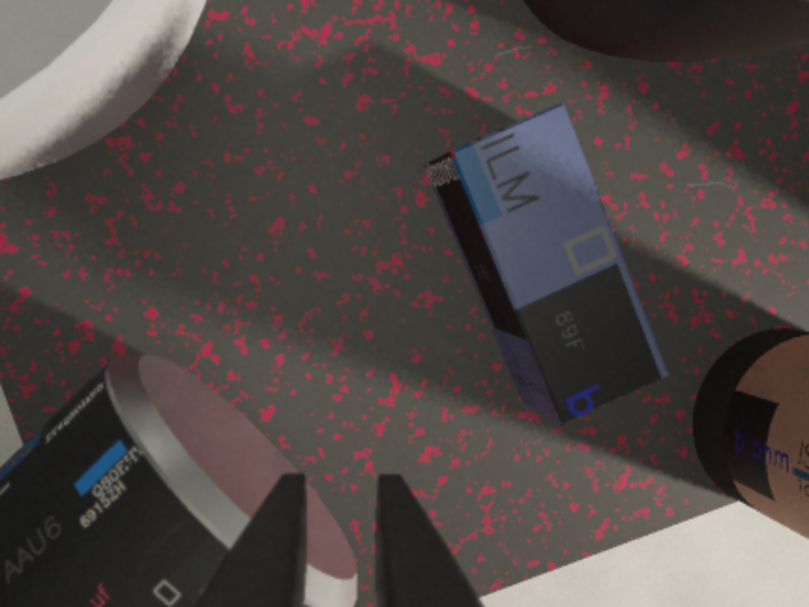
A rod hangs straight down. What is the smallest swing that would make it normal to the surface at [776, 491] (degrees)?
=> approximately 90 deg
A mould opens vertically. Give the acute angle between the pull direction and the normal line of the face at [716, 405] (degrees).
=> approximately 90 deg
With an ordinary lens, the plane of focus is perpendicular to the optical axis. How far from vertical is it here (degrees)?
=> approximately 79 deg
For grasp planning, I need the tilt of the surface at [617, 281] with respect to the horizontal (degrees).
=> approximately 0 deg
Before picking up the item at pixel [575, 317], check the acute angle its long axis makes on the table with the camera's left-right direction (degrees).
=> approximately 67 deg
